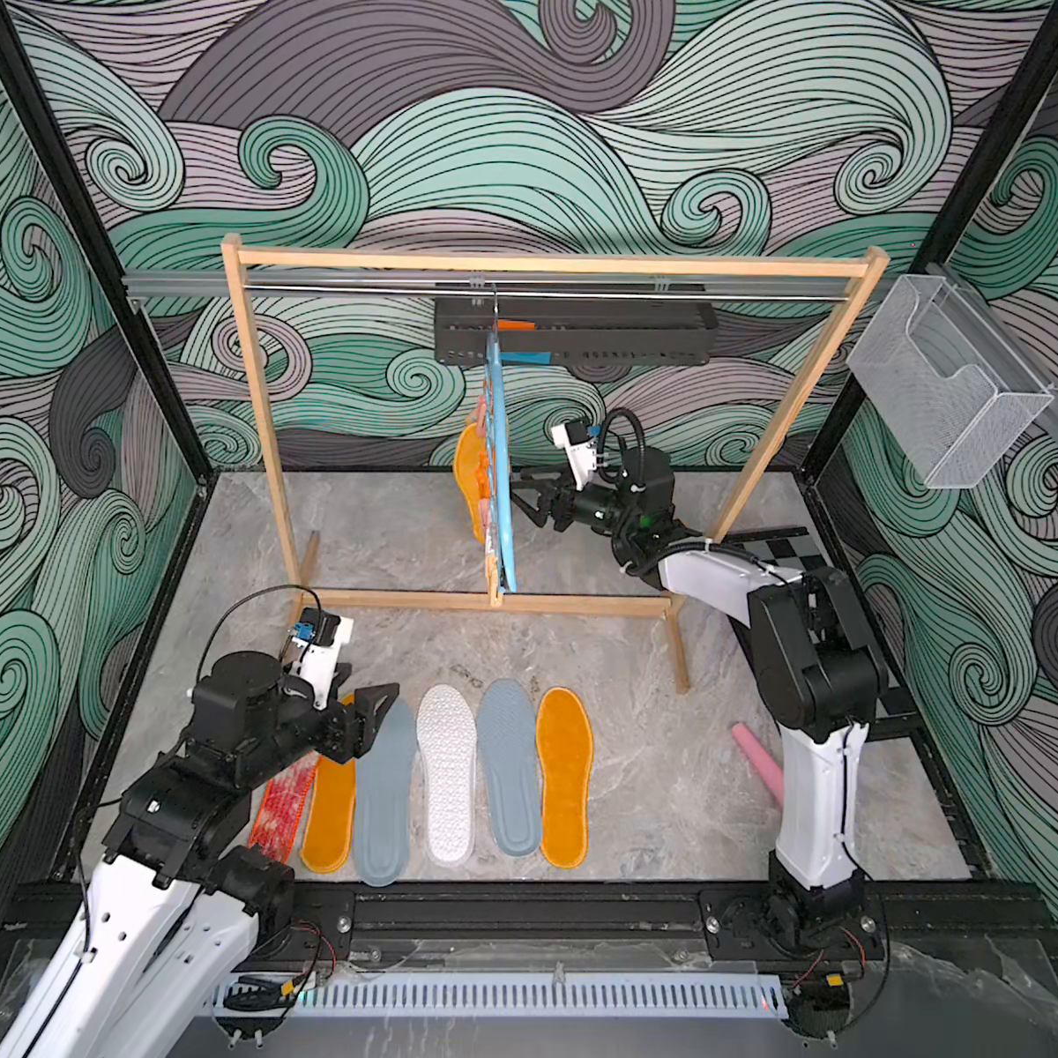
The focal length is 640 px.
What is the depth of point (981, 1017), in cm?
70.0
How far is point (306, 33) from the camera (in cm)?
75.2
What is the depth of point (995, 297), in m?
0.845
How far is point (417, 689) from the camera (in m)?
0.952
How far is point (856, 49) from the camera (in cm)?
75.3
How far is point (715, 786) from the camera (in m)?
0.861
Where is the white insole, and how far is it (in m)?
(447, 733), 0.897 m
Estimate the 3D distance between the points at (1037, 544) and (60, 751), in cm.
127.7
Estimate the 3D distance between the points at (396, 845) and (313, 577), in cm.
45.7
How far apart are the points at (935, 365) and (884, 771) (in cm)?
53.9
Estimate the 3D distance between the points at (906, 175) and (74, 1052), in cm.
125.6
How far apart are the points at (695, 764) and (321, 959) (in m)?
0.523
